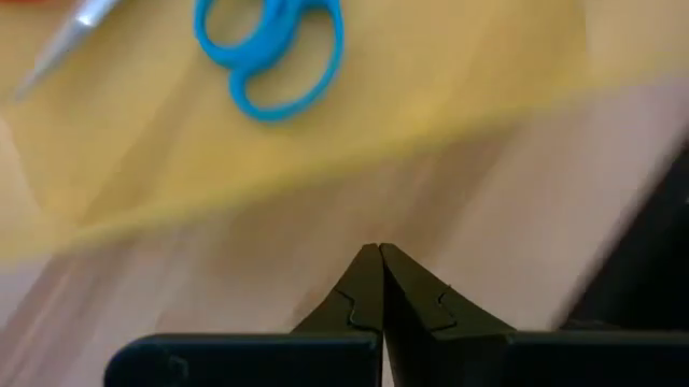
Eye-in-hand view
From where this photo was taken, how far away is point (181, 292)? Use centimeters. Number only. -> 14.4
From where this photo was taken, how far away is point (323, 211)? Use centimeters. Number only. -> 14.8
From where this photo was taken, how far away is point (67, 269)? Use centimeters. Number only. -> 14.0
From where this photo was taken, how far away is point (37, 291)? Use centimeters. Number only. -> 14.0
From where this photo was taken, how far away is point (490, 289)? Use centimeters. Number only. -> 15.5
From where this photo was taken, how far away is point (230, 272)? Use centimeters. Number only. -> 14.6
